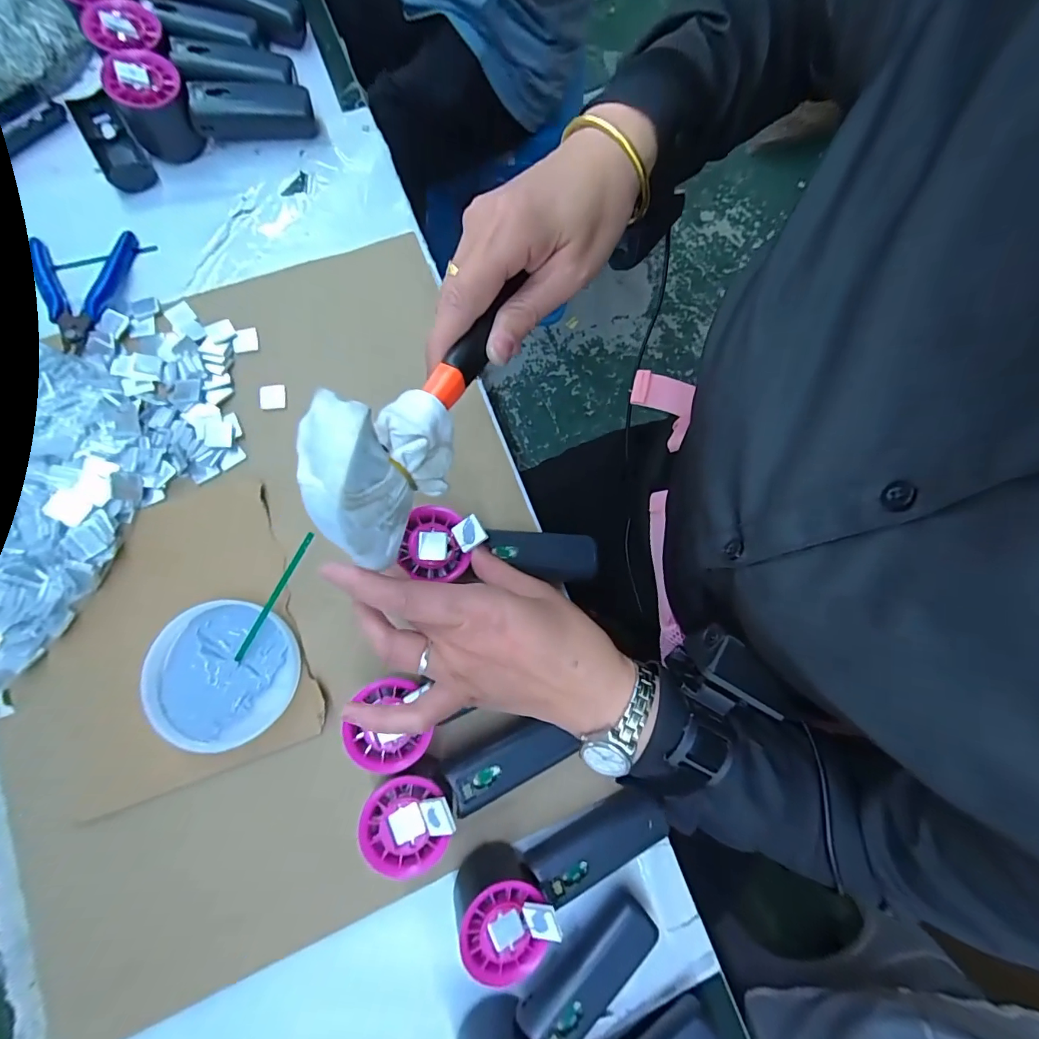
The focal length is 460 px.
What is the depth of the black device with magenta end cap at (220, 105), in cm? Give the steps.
Edge pixels: (100, 79), (317, 129)
True span ≈ 20.2 cm
Apparent span = √((317 − 100)² + (129 − 79)²) = 223 px
Distance from the camera = focal length × true span ÷ apparent span = 460 × 20.2 ÷ 223 = 41.7 cm
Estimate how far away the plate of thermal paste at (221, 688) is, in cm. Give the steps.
Edge pixels: (140, 674), (301, 674)
True span ≈ 11.5 cm
Apparent span = 301 − 140 = 161 px
Distance from the camera = focal length × true span ÷ apparent span = 460 × 11.5 ÷ 161 = 32.9 cm
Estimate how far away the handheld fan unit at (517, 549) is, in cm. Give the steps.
Edge pixels: (402, 539), (597, 571)
True span ≈ 14.5 cm
Apparent span = √((597 − 402)² + (571 − 539)²) = 198 px
Distance from the camera = focal length × true span ÷ apparent span = 460 × 14.5 ÷ 198 = 33.7 cm
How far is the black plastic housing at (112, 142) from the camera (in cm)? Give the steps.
Edge pixels: (87, 96), (142, 192)
True span ≈ 10.0 cm
Apparent span = √((142 − 87)² + (192 − 96)²) = 111 px
Distance from the camera = focal length × true span ÷ apparent span = 460 × 10.0 ÷ 111 = 41.4 cm
